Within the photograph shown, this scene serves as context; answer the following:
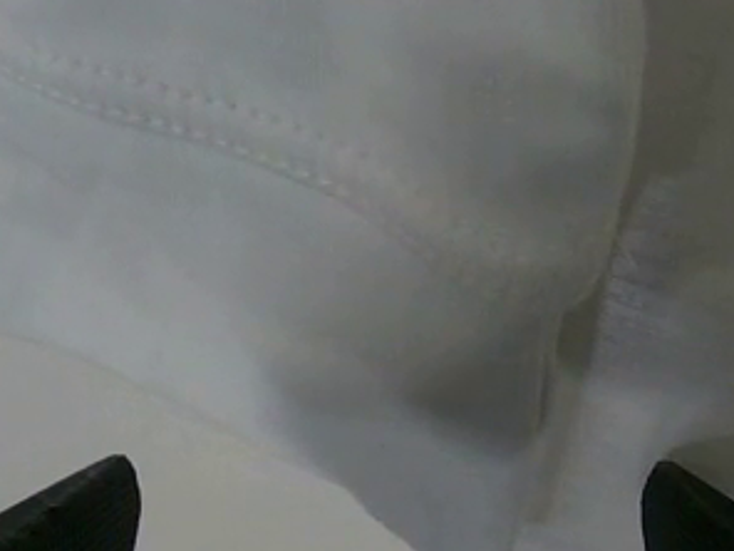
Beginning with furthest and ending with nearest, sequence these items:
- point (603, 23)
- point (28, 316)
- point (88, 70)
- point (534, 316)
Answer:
point (28, 316)
point (88, 70)
point (534, 316)
point (603, 23)

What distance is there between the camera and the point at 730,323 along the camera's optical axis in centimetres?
12.8

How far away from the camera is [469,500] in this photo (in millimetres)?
165

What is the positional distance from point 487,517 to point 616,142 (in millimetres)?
73

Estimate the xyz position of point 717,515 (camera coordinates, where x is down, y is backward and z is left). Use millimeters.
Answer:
(29, -114, -43)

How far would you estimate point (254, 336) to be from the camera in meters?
0.170

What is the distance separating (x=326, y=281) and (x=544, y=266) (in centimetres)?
3.7

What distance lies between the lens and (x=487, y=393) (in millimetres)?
150

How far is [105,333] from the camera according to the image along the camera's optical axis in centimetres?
19.3

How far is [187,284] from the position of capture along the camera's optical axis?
0.174 metres

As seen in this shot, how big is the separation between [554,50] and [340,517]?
0.330 ft

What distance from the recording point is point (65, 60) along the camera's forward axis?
0.165 metres

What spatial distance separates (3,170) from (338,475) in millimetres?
84

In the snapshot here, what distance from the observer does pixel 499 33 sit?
0.124 m

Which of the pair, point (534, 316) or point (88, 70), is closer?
point (534, 316)

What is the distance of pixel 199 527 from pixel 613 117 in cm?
13.2

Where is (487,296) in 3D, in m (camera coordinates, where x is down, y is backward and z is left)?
(0.003, -0.141, -0.018)

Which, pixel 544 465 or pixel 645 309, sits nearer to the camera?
pixel 645 309

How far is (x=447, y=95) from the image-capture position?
5.13 inches

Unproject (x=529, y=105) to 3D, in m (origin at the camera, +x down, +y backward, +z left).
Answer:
(-0.022, -0.126, -0.021)

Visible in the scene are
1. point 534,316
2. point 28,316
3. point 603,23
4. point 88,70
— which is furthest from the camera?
point 28,316

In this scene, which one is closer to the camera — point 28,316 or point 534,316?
point 534,316

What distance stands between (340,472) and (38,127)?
81 mm
